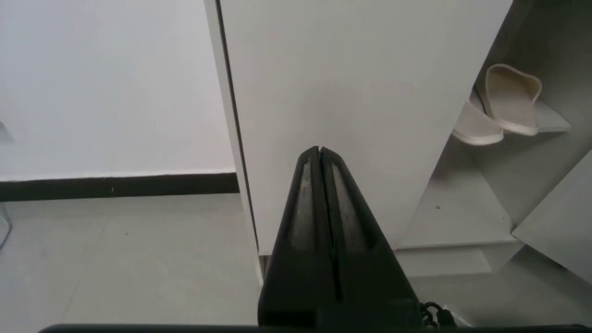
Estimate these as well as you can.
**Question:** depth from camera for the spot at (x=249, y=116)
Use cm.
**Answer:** Approx. 34.8 centimetres

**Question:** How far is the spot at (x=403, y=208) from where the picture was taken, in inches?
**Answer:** Approx. 19.5 inches

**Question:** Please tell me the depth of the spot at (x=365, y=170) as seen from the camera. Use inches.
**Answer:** Approx. 16.8 inches

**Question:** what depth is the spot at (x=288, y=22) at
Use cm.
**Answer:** Approx. 27.9 centimetres

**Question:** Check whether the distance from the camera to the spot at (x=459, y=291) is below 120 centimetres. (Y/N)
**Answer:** Y

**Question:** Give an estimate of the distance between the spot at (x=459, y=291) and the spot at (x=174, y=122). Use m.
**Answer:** Approx. 0.788 metres

